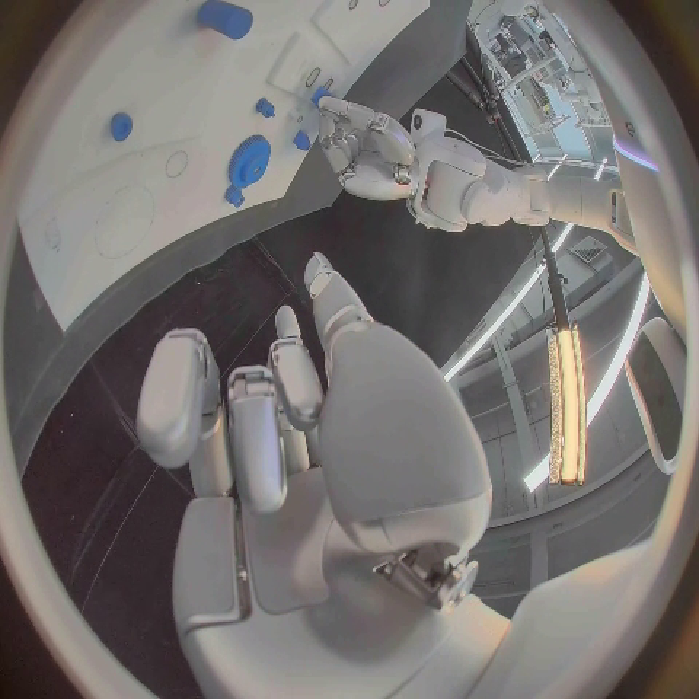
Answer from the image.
Range to the spot at (x=354, y=227)?
approximately 0.935 meters
Is the spot at (x=267, y=185) farther from the camera than the spot at (x=434, y=307), or is it the other way around?
the spot at (x=434, y=307)
Give an estimate of the distance between the spot at (x=254, y=224) and the spot at (x=434, y=307).
approximately 1.097 meters
Which would the camera see as farther away: the spot at (x=258, y=258) or the spot at (x=439, y=356)?
the spot at (x=439, y=356)
Tell me how far into the scene the spot at (x=254, y=224) sits, measured from the camera.
approximately 0.347 meters
camera to the spot at (x=379, y=251) distance pls
approximately 1.002 meters
